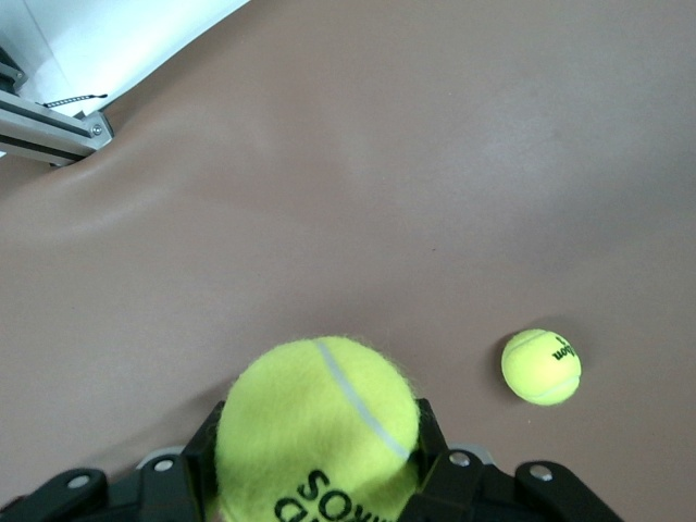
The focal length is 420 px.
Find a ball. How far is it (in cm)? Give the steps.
Location: (318, 426)
Opposite edges: (218, 429), (418, 429)
Size in the image = 418 − 218 = 200 px
Actual size ≈ 5.9 cm
Depth = focal length × actual size / size in the image = 420 × 5.9 / 200 = 12.4 cm
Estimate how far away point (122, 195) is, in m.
0.467
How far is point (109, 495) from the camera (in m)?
0.106
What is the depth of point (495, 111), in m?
0.417
